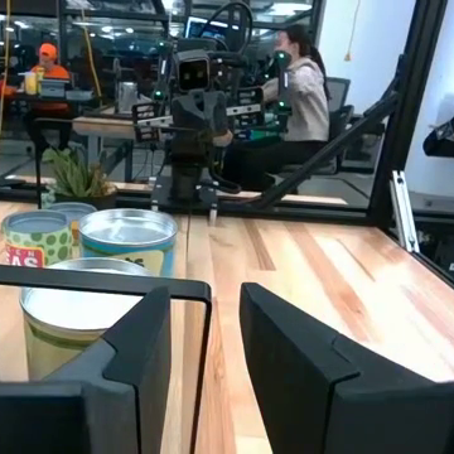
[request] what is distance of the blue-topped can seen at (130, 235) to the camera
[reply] around 27 cm
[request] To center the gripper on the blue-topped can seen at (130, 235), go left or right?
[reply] left
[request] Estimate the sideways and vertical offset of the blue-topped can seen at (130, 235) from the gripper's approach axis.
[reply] 3 cm left and 4 cm down
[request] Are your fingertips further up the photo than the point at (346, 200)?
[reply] no
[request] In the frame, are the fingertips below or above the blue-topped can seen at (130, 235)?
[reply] below
